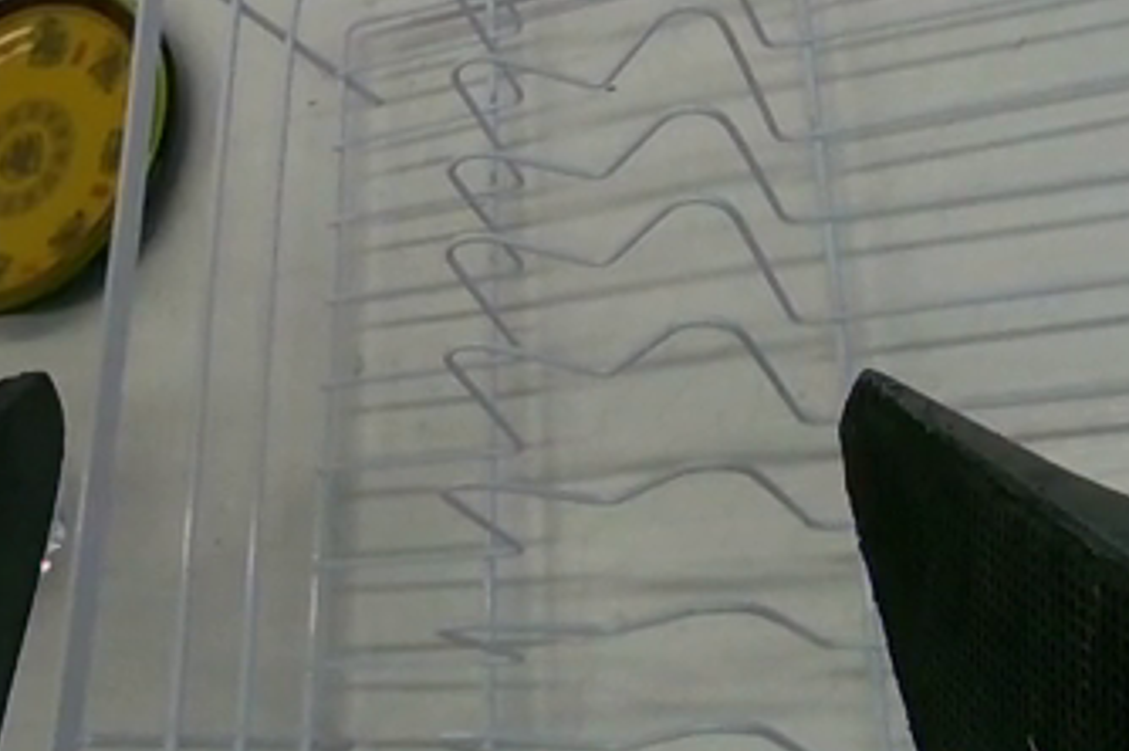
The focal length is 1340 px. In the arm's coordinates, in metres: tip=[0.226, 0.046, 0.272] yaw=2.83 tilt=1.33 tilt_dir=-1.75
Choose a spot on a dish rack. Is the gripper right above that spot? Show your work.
Dish rack: pixel (623, 120)
Where the gripper would land: (888, 622)
Error right in the picture ≈ -0.067 m
Error up in the picture ≈ 0.170 m
Picture right, in the arm's axes = (cos(yaw), sin(yaw)) = (cos(2.83), sin(2.83)) = (-0.952, 0.307)
Picture up, in the arm's axes = (-sin(yaw), cos(yaw)) = (-0.307, -0.952)
Move = error right * picture right + error up * picture up = -0.067 * (-0.952, 0.307) + 0.170 * (-0.307, -0.952) = (0.012, -0.182) m
Goal = tip + move = (0.226, 0.046) + (0.012, -0.182) = (0.238, -0.136) m
Length of the move = sqrt(0.012^2 + (-0.182)^2) = 0.182 m
Lined up (within 0.02 m)? 0.182 >= 0.02, so no
